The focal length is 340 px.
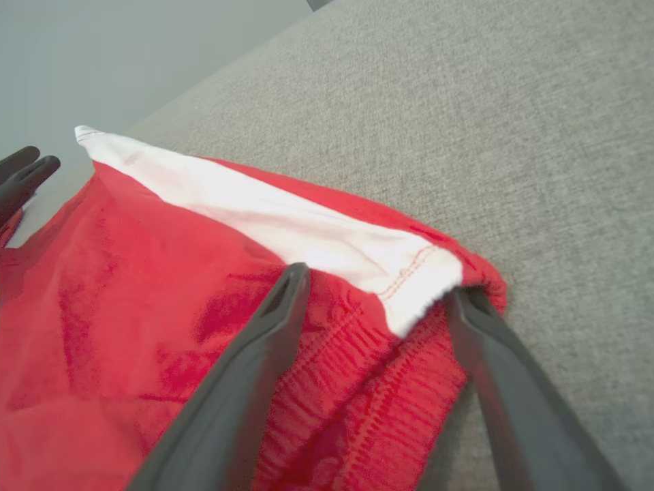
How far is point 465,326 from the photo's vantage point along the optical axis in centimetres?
7.7

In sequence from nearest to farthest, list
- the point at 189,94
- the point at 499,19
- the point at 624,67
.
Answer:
the point at 624,67 → the point at 499,19 → the point at 189,94

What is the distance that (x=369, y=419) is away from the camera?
0.277ft

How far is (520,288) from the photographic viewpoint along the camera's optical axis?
0.269 ft

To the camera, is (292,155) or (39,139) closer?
(292,155)

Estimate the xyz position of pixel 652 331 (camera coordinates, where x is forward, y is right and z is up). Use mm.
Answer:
(64, 71, -19)

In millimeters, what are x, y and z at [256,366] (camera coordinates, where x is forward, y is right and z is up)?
(74, -15, -26)

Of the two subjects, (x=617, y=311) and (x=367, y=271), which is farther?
(x=367, y=271)

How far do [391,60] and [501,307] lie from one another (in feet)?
0.403

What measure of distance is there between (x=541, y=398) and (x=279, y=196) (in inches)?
4.27

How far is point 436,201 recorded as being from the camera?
10.6cm

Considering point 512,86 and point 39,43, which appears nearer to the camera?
point 512,86

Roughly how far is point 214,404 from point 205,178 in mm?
121

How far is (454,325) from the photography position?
8.2 cm

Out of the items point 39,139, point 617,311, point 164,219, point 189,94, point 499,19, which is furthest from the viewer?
point 39,139

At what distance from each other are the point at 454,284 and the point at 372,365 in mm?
30

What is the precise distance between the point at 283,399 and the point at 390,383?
0.029 meters

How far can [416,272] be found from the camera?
0.092 metres

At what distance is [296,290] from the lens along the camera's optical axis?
0.093 metres

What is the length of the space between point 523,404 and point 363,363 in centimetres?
4.1

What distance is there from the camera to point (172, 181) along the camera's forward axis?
17.6 centimetres

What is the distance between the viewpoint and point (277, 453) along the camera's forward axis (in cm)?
8.7

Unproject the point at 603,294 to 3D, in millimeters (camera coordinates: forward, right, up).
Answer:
(72, 65, -12)
